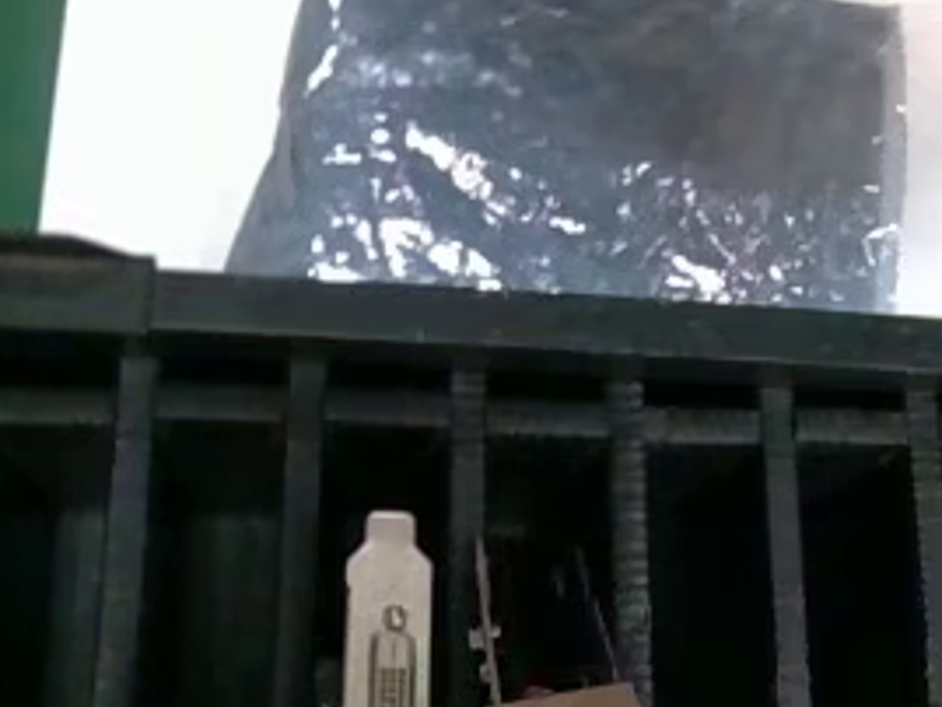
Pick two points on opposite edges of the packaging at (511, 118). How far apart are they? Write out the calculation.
True span: about 22.2 cm
Edge pixels: (287, 74), (902, 197)
Apparent span = sqrt((902 - 287)^2 + (197 - 74)^2) = 627 px
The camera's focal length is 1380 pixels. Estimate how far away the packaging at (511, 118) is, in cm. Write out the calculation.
Distance = focal length * true span / apparent span = 1380 * 22.2 / 627 = 48.9 cm
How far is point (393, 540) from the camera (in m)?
0.297
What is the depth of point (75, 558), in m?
0.398
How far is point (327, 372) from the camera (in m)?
0.323
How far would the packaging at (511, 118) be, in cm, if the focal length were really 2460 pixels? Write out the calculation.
Distance = focal length * true span / apparent span = 2460 * 22.2 / 627 = 87.1 cm
